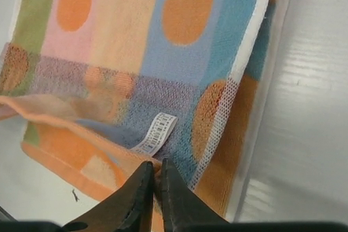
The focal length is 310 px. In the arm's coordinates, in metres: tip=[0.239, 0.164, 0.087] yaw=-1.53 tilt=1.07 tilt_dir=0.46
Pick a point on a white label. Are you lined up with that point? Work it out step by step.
White label: pixel (154, 133)
Spot straight below the gripper: (201, 162)
Error right in the picture ≈ -0.035 m
Error up in the picture ≈ 0.018 m
Picture right, in the arm's axes = (cos(yaw), sin(yaw)) = (cos(-1.53), sin(-1.53)) = (0.041, -0.999)
Picture up, in the arm's axes = (-sin(yaw), cos(yaw)) = (0.999, 0.041)
Move = error right · picture right + error up · picture up = -0.035 · (0.041, -0.999) + 0.018 · (0.999, 0.041) = (0.017, 0.036) m
New position = tip + move = (0.239, 0.164) + (0.017, 0.036) = (0.256, 0.200) m
Length of the move = √(0.017² + 0.036²) = 0.040 m
Lined up (within 0.02 m)? 0.040 ≥ 0.02, so no
